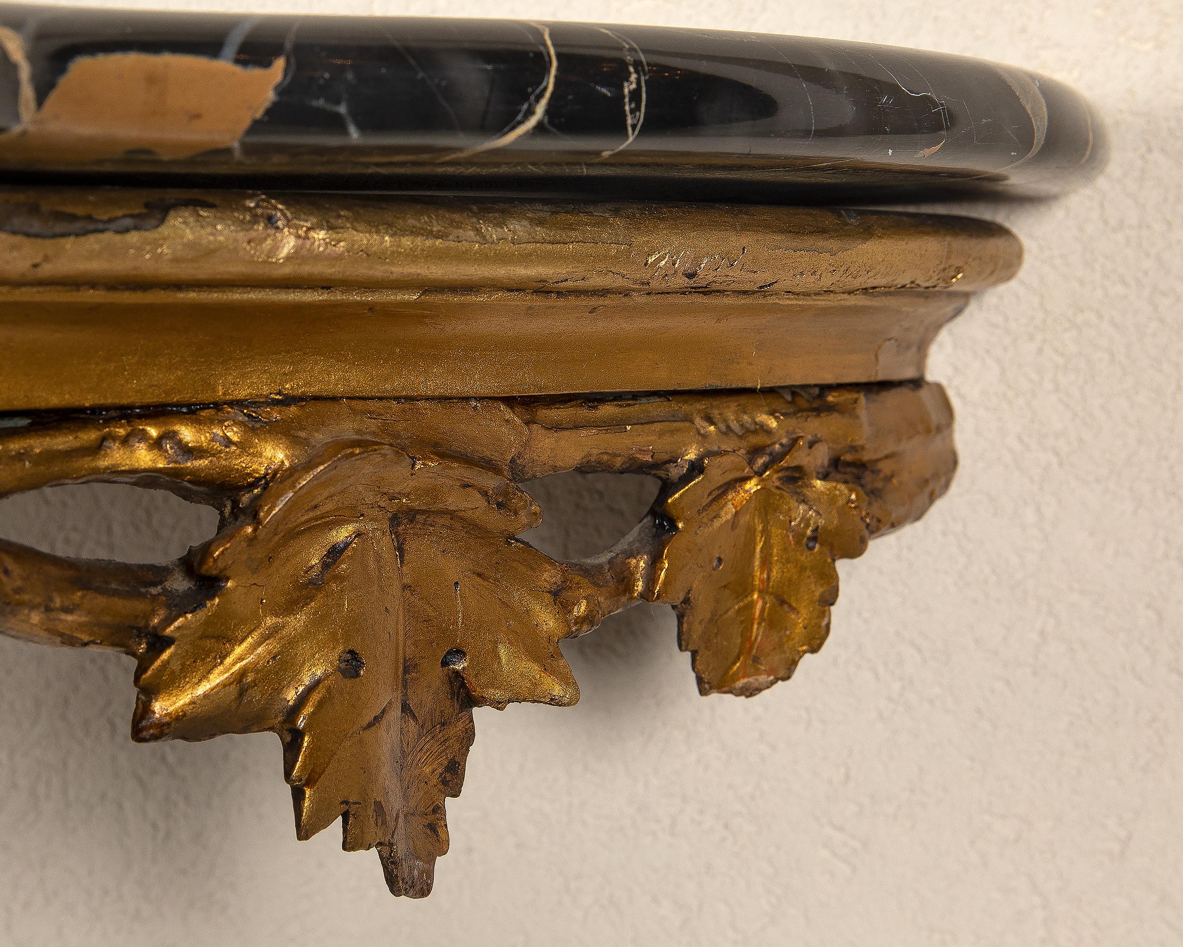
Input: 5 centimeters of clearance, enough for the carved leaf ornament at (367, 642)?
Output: no
